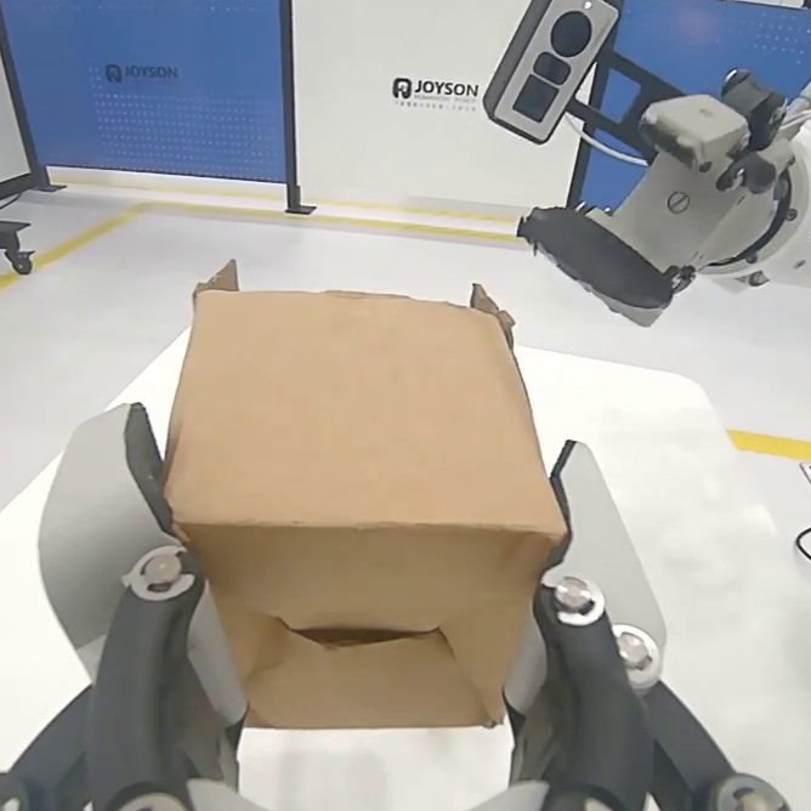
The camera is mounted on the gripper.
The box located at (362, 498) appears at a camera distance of 0.10m.
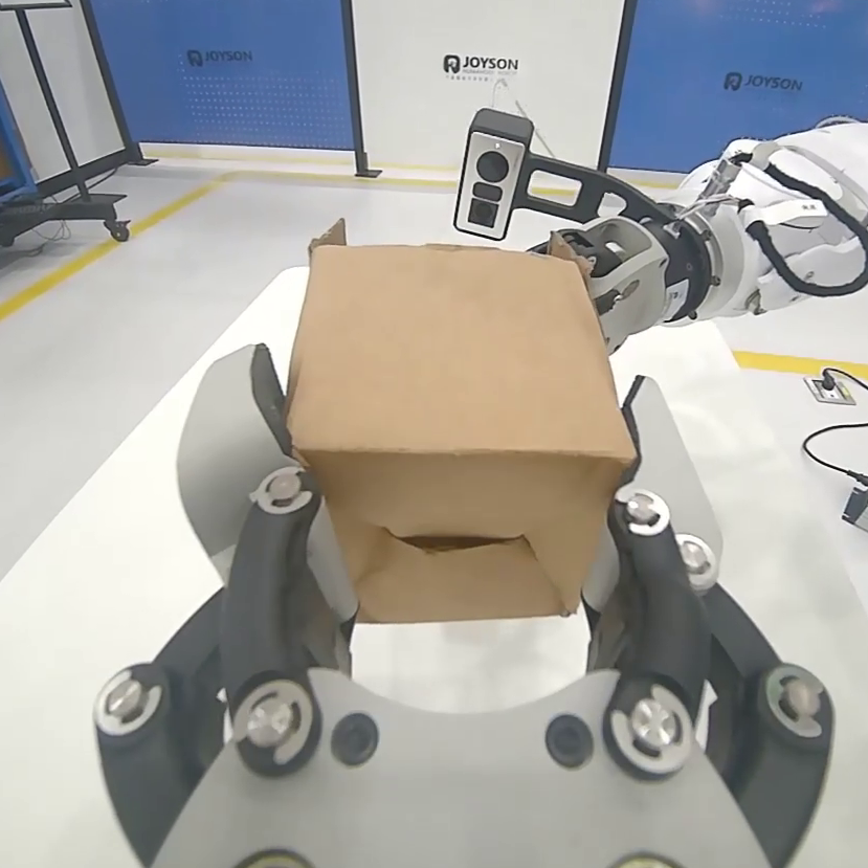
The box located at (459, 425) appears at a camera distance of 0.09m.
